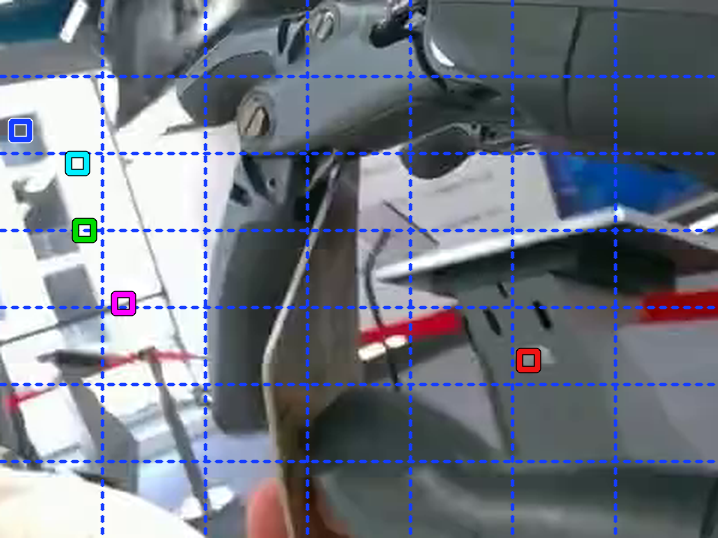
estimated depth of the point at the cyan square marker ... 490 centimetres
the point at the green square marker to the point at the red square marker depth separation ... 380 centimetres
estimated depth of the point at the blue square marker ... 475 centimetres
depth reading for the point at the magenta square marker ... 504 centimetres
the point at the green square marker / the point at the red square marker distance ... 431 centimetres
